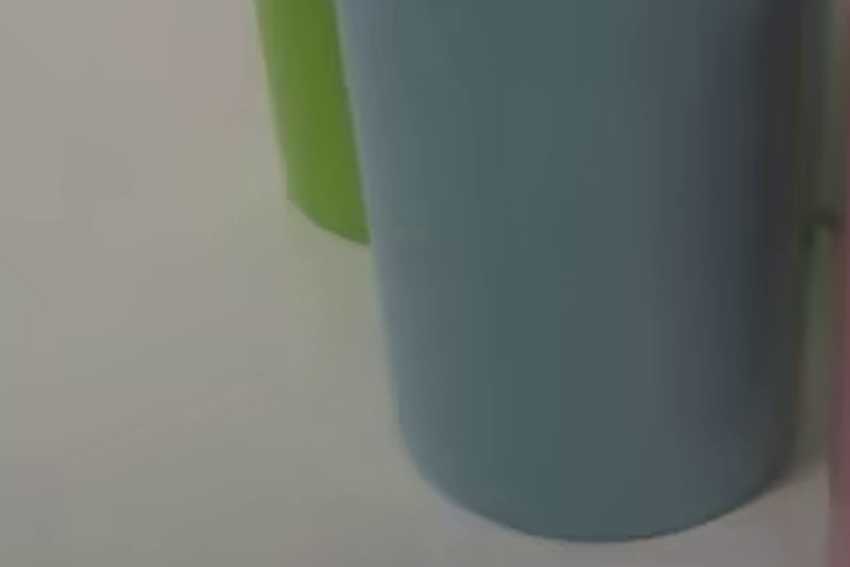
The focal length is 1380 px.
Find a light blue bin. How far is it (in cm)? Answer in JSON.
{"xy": [585, 68], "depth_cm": 37.2}
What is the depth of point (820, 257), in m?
0.591
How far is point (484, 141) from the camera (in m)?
0.394
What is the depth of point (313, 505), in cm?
48.4
